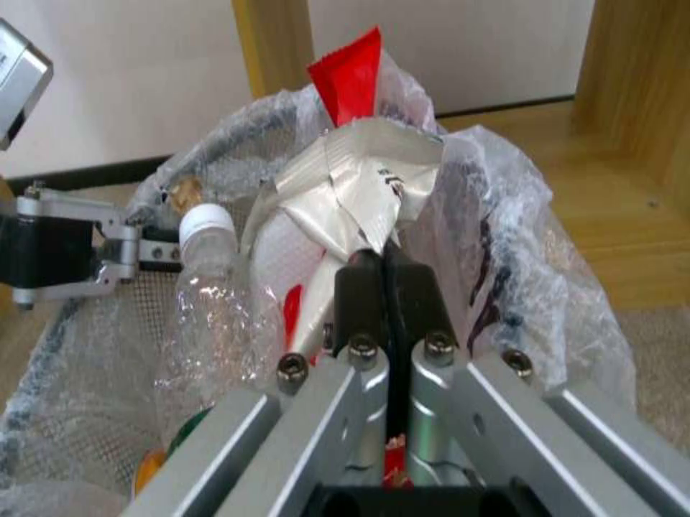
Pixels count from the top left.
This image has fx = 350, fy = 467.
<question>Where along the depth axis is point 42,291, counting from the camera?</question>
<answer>6.8 inches</answer>
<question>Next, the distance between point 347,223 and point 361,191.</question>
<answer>0.4 inches</answer>
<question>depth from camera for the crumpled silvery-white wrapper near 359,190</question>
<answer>5.3 inches</answer>
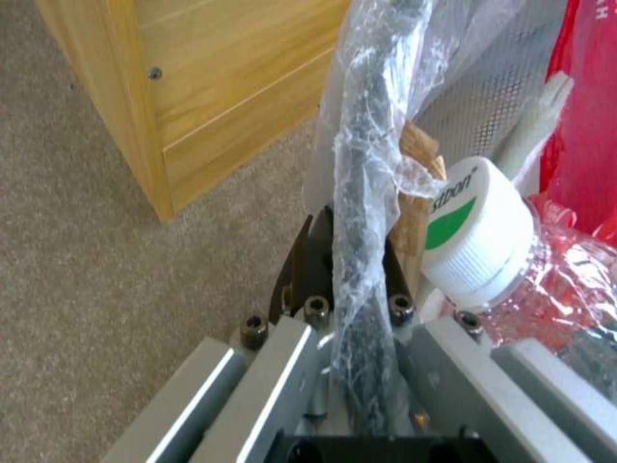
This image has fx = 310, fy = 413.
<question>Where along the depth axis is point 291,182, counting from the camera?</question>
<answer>16.2 inches</answer>
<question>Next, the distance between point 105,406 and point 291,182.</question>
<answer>10.5 inches</answer>
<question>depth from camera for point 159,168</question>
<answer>11.6 inches</answer>
